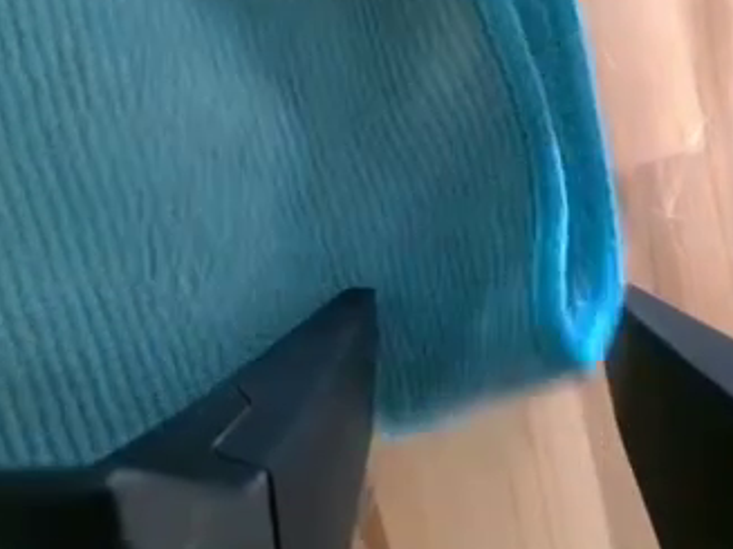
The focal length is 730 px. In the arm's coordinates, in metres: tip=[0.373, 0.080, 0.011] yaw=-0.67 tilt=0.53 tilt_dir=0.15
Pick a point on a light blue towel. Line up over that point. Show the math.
Light blue towel: at (144, 75)
Where the gripper would land: (464, 306)
Error right in the image ≈ -0.050 m
Error up in the image ≈ 0.036 m
Image right, in the arm's axes = (cos(yaw), sin(yaw)) = (cos(-0.67), sin(-0.67)) = (0.784, -0.621)
Image up, in the arm's axes = (-sin(yaw), cos(yaw)) = (0.621, 0.784)
Move = error right × image right + error up × image up = -0.050 × (0.784, -0.621) + 0.036 × (0.621, 0.784) = (-0.017, 0.059) m
Target = tip + move = (0.373, 0.080) + (-0.017, 0.059) = (0.356, 0.139) m
Length of the move = √((-0.017)² + 0.059²) = 0.061 m
Lined up to begin with (within 0.02 m)? 0.061 ≥ 0.02, so no
